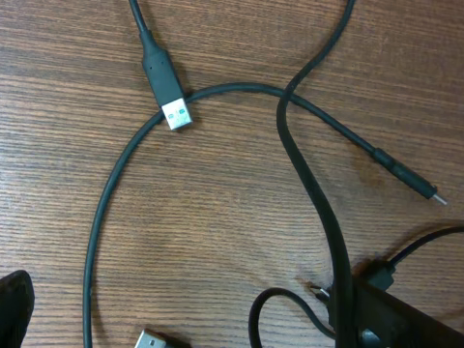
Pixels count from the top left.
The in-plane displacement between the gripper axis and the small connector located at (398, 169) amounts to 12 cm right and 0 cm up.
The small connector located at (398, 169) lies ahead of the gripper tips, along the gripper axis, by 9 cm.
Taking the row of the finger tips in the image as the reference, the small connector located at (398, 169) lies above it.
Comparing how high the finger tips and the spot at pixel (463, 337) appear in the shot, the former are higher.
